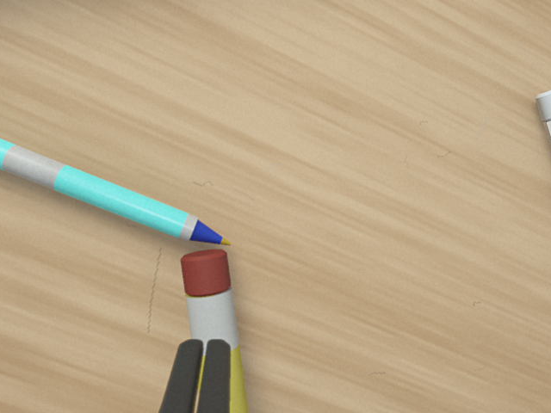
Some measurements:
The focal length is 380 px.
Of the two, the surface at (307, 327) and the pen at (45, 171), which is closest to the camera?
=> pen at (45, 171)
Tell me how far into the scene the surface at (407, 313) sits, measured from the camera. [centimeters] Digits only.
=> 14.4
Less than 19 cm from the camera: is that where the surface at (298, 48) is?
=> yes
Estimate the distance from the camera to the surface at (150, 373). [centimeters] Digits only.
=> 12.6
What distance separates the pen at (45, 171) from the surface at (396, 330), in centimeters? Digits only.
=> 13.1
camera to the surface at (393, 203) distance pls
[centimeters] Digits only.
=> 14.2
